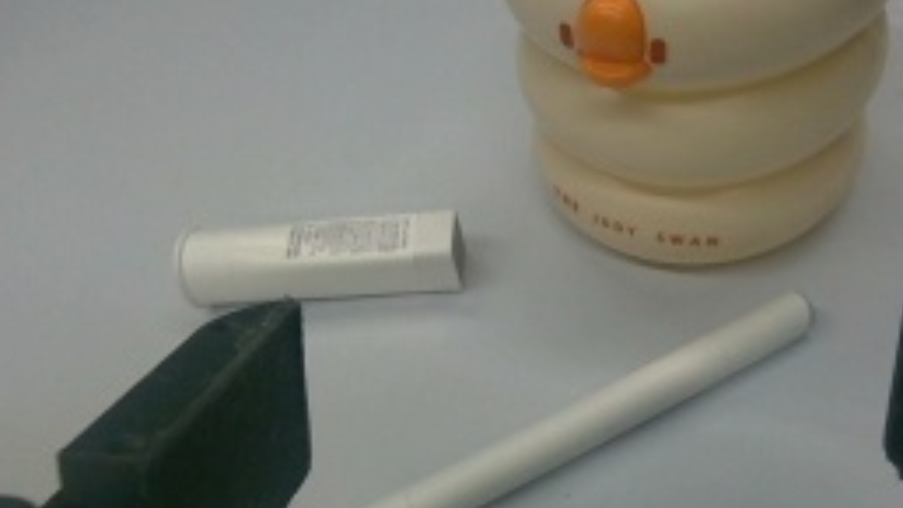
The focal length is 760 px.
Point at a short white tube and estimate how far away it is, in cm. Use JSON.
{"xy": [320, 254], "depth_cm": 23.3}
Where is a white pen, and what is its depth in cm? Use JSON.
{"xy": [568, 436], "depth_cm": 19.3}
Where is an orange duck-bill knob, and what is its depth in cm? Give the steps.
Pixel: (614, 36)
Endpoints: (580, 56), (643, 19)
Apparent span = sqrt((643 - 580)^2 + (56 - 19)^2) = 73 px
Physical span ≈ 1.7 cm
Distance = focal length * physical span / apparent span = 760 * 1.7 / 73 = 17.7 cm
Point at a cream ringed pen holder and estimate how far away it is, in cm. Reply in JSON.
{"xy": [705, 61], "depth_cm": 16.9}
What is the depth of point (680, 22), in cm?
16.4
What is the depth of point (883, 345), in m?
0.206
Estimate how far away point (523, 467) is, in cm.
19.1
